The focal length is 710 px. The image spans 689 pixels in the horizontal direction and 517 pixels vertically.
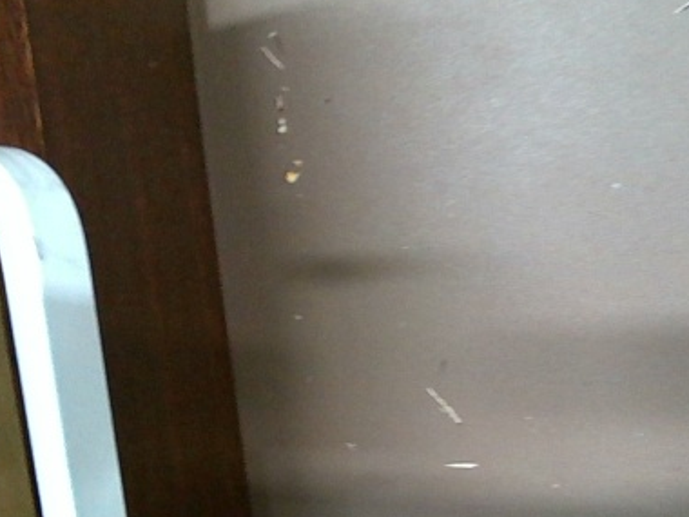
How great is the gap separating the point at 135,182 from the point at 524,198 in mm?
127

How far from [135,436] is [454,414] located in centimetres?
11.0

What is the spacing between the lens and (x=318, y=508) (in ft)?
0.91

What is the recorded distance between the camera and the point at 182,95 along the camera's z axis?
26.3cm

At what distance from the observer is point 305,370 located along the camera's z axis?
10.69 inches

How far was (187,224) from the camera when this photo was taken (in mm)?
258

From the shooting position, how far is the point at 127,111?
22.9 cm

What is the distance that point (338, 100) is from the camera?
0.26 metres

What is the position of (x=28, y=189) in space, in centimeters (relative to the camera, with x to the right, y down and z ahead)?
(-5.5, -1.2, 12.4)

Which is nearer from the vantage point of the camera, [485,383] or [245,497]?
[485,383]

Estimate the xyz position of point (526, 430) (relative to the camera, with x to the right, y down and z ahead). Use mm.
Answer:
(63, 60, 240)

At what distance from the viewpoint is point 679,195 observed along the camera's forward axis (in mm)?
214

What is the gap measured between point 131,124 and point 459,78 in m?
0.11

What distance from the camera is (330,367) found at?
10.52 inches

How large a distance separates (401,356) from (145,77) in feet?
0.43

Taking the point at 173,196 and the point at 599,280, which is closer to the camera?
the point at 599,280

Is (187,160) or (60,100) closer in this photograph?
(60,100)

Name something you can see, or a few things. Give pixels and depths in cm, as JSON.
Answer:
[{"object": "white handle", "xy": [46, 403], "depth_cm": 12.2}]
